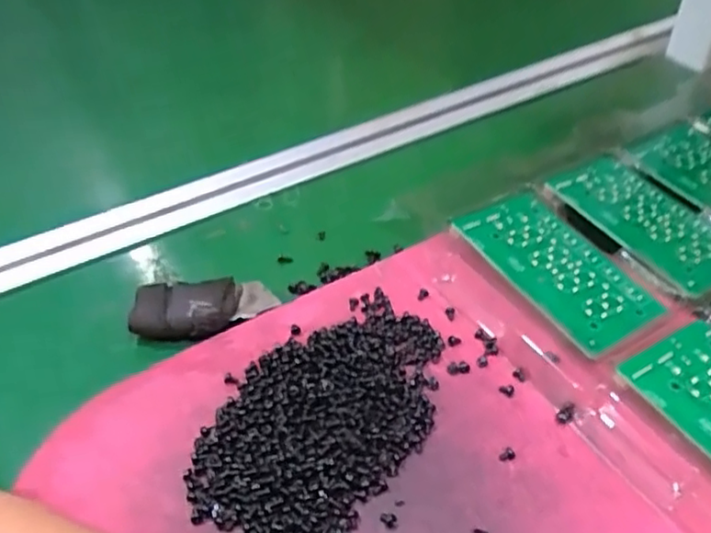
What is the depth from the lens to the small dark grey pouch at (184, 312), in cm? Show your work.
Edge pixels: (128, 316), (238, 306)
Physical span across the line of sight ≈ 5.7 cm
Apparent span = √((238 - 128)² + (316 - 306)²) = 110 px
Focal length ≈ 650 px
Distance from the camera = focal length × physical span / apparent span = 650 × 5.7 / 110 = 33.7 cm
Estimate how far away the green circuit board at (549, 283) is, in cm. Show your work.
Edge pixels: (492, 204), (630, 334)
Physical span across the line of sight ≈ 9.8 cm
Apparent span = √((630 - 492)² + (334 - 204)²) = 190 px
Distance from the camera = focal length × physical span / apparent span = 650 × 9.8 / 190 = 33.5 cm
